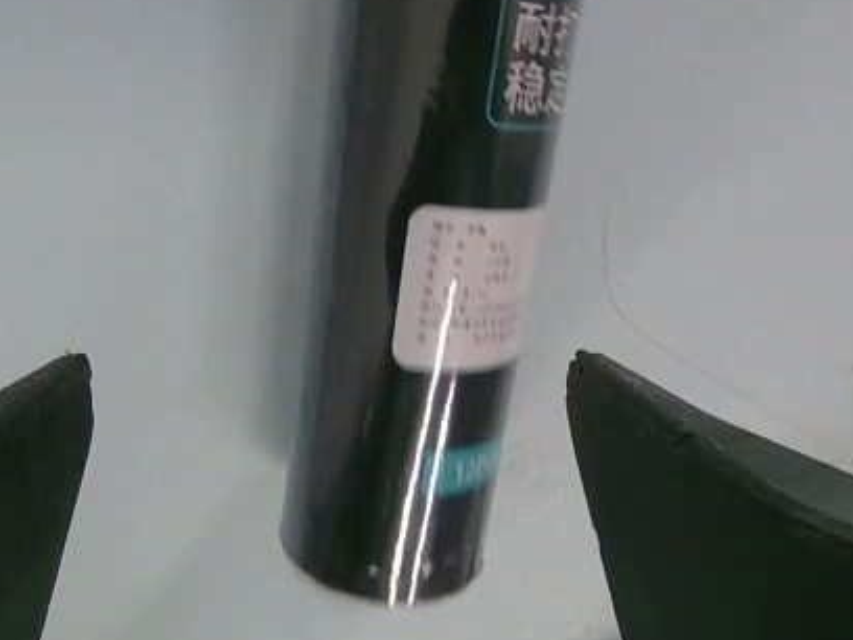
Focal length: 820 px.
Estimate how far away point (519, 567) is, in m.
0.31
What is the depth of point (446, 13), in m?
0.19
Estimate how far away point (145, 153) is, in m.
0.26
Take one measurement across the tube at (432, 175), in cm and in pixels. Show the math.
Real size ~ 5.2 cm
Edge pixels: (344, 160), (544, 194)
Apparent size = sqrt((544 - 344)**2 + (194 - 160)**2) = 203 px
